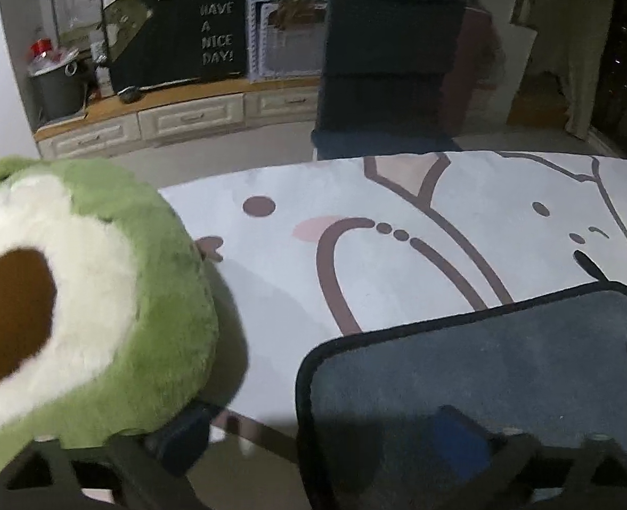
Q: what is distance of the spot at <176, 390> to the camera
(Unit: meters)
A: The estimated depth of the spot at <176, 390> from the camera is 0.146 meters.
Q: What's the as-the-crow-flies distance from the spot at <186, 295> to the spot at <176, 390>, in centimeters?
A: The straight-line distance between the spot at <186, 295> and the spot at <176, 390> is 3.8 centimeters.
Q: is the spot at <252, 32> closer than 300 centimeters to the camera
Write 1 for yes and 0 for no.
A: 1
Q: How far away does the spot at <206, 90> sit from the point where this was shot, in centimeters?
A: Along the camera's viewing axis, the spot at <206, 90> is 169.5 centimeters out.
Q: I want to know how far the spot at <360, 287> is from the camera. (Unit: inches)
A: The depth of the spot at <360, 287> is 10.1 inches.
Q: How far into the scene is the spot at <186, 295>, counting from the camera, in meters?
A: The camera sees the spot at <186, 295> at a depth of 0.155 meters.
